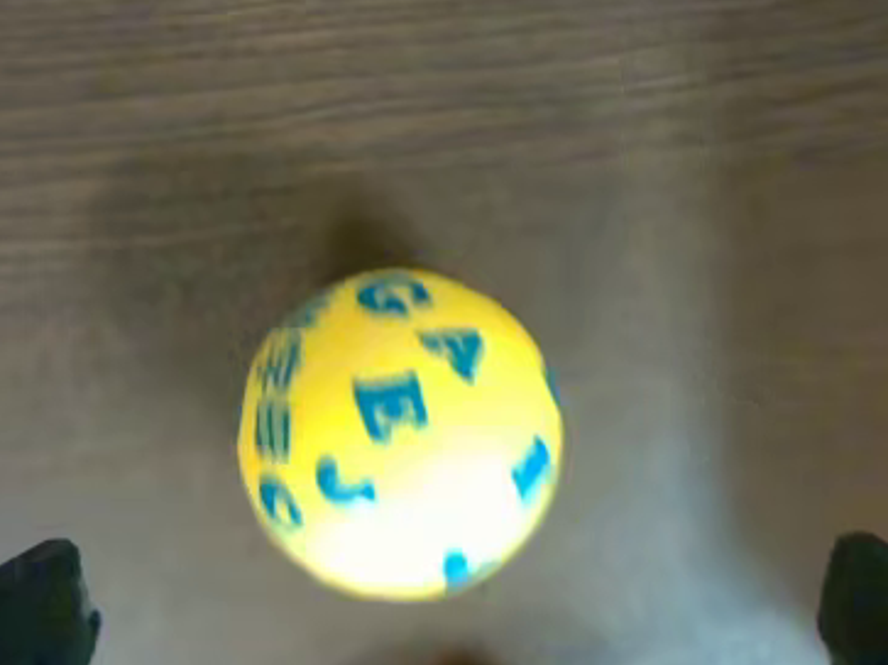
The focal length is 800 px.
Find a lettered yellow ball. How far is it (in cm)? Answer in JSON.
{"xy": [399, 421], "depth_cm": 13.7}
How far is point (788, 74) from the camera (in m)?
0.21
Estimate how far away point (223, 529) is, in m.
0.20
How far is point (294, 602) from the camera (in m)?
0.20
